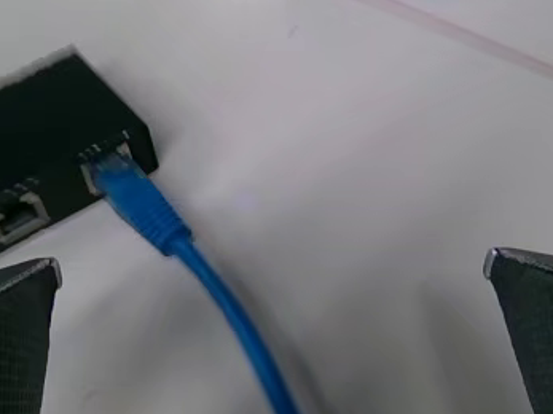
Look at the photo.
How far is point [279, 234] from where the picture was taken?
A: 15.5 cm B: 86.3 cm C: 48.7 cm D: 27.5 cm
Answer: A
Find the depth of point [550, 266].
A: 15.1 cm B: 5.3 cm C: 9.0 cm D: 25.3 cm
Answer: C
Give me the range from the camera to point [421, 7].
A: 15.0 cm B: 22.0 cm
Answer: B
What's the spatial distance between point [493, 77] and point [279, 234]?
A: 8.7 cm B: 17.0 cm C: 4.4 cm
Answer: A
